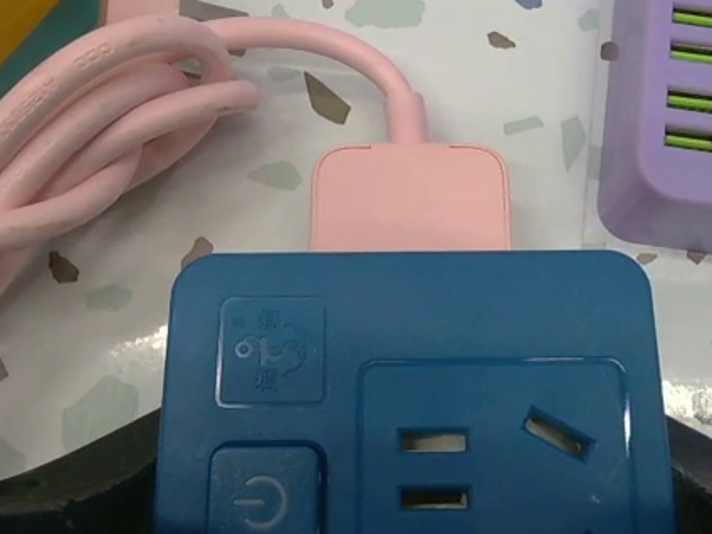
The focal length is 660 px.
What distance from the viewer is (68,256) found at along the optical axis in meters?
0.177

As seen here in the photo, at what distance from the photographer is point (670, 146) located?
0.459 ft

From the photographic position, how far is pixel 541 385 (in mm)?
83

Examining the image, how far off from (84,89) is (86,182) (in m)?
0.019

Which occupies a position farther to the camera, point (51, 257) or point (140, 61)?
point (51, 257)

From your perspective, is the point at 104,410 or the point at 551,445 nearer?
the point at 551,445

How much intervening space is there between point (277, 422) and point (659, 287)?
0.117 meters

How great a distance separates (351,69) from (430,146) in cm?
4.6

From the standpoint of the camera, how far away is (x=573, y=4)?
185 mm

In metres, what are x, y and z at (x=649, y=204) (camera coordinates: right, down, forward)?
(0.066, -0.014, 0.145)

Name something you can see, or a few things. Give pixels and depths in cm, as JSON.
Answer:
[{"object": "blue socket block", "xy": [408, 462], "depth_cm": 8.0}]

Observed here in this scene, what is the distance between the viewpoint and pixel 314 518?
0.073 metres

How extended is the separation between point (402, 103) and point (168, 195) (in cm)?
6.6

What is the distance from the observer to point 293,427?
83 mm

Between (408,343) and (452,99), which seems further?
(452,99)

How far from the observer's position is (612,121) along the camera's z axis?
166mm

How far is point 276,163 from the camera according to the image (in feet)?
0.587

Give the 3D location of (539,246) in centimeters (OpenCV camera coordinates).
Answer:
(4.7, -0.5, 16.7)
